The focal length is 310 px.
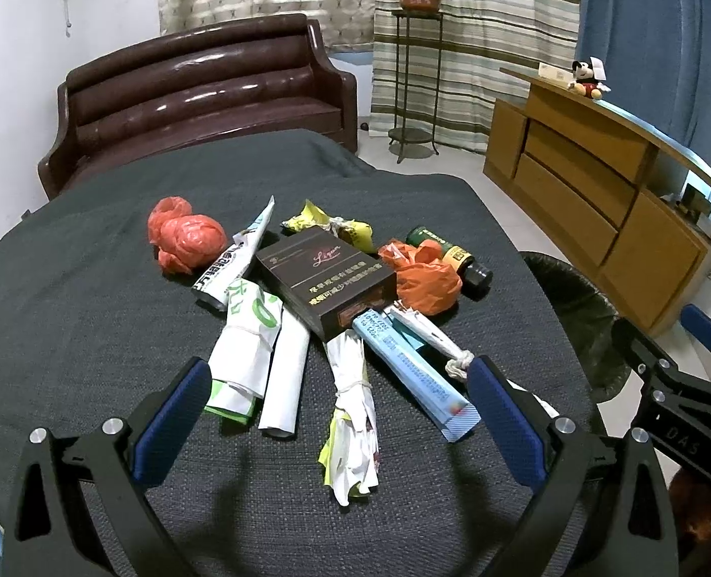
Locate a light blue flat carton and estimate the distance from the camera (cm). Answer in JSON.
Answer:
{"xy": [414, 377], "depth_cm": 14.7}

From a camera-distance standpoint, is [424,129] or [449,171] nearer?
[449,171]

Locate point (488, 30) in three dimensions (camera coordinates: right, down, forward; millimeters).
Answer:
(828, -1525, 1242)

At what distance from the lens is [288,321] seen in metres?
0.18

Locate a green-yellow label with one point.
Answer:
[452,258]

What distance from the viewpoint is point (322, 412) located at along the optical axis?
0.15 metres

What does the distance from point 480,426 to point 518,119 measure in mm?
1536

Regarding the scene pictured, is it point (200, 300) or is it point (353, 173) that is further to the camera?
point (353, 173)

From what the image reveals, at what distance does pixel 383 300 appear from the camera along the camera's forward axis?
17.9cm

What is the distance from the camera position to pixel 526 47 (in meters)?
1.19

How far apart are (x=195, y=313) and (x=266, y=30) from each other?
2.12m

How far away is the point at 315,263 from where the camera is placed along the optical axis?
0.619 ft

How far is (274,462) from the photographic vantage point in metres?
0.13

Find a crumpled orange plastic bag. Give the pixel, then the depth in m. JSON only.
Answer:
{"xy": [424, 281], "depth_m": 0.174}

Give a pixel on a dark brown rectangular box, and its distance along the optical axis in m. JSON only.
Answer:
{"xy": [325, 278], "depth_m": 0.176}

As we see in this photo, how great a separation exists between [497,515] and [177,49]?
226.9 centimetres

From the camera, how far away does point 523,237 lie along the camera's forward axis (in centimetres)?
122.1

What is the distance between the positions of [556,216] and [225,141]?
4.248 feet

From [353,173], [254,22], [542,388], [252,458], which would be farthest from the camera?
[254,22]

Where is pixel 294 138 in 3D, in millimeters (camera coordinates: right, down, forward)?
(-102, -254, 477)

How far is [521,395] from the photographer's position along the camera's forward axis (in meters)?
0.08

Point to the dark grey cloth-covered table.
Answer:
(63,301)
